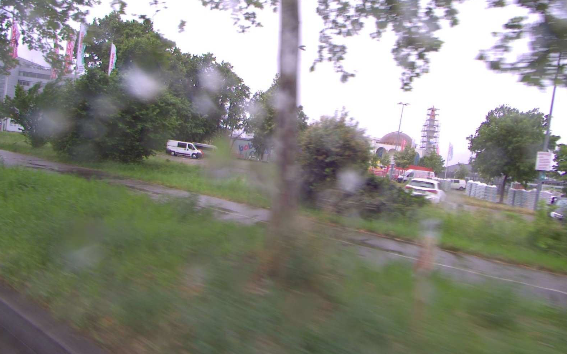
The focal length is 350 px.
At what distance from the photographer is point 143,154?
20988mm

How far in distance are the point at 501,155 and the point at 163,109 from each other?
2421 centimetres

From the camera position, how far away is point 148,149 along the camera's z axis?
2006cm

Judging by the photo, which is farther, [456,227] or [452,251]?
[456,227]

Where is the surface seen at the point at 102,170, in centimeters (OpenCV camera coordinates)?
(-859, -31, 1738)

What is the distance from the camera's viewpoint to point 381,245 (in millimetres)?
7840

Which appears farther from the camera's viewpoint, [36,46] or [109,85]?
[109,85]

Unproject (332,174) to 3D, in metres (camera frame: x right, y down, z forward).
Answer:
(1.60, -0.08, 11.30)

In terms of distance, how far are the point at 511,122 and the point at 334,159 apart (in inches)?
813

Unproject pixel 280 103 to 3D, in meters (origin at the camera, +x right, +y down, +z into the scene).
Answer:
(-0.19, -4.52, 22.71)

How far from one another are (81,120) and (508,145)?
92.3 feet

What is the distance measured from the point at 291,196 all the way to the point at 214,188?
1081 cm

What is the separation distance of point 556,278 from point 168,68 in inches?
328

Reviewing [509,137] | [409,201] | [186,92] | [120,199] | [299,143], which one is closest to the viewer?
[299,143]

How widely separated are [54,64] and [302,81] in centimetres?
1373

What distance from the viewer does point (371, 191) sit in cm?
1167

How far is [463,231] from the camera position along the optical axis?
9506mm

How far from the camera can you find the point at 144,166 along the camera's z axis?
19.8 metres

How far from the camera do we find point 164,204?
672 cm

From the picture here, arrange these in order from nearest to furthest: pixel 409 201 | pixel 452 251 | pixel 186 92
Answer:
pixel 452 251 → pixel 409 201 → pixel 186 92

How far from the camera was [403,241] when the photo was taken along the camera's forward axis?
8912mm

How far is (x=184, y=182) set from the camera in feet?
47.2

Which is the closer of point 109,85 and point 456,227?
point 456,227
